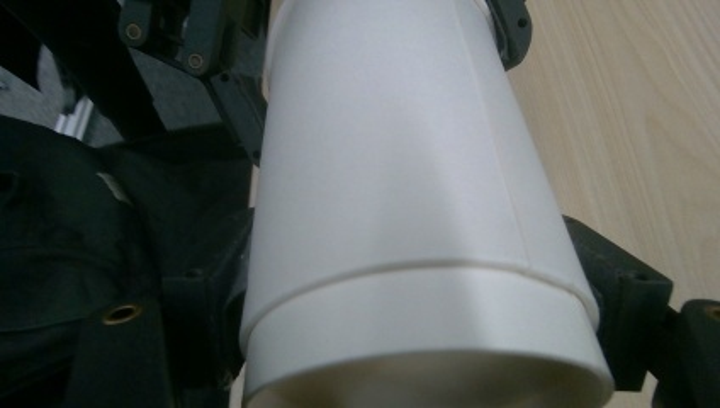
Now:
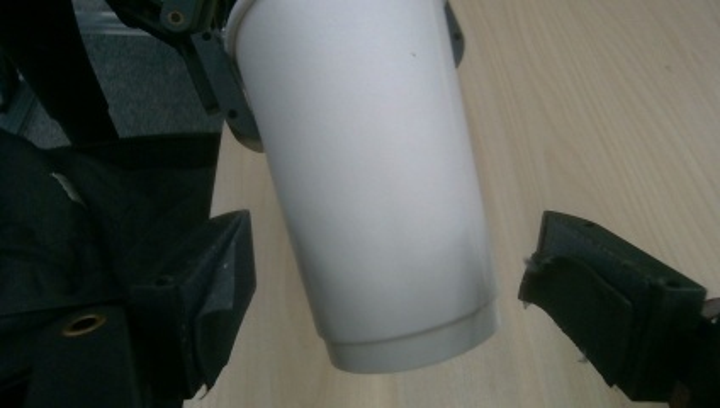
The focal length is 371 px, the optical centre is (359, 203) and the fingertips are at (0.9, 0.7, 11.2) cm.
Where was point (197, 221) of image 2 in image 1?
[224, 216]
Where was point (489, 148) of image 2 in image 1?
[571, 120]
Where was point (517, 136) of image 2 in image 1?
[606, 103]
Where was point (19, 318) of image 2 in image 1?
[69, 327]
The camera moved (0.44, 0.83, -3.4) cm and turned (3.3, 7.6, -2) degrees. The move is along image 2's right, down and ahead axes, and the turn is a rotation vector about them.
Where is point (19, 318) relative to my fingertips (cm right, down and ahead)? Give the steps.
In image 1: (69, 327)
Lens distortion: small
Without the rotation = (69, 327) rotated by (-3.3, -7.6, 2) degrees = (-34, 356)
Shift in x = -34 − 19 = -53 px
Pixels from centre = -34 − 359 = -393 px
Depth = (focal length × move right − pixels from centre × move ahead) ÷ shift = (371 × 0.44 − (-393) × (-3.4)) ÷ (-53) = (163.24 − 1336.2) ÷ (-53) = -1172.96 ÷ (-53) = 22.1 cm
Right of the camera ≈ -20.4 cm
Down from the camera ≈ 6.9 cm
Offset = (right, down, depth) − fingertips = (-20.4, 6.9, 22.1) − (0.9, 0.7, 11.2) = (-21.3, 6.2, 10.9) cm
If I closed now, would that point be between the fingertips? no
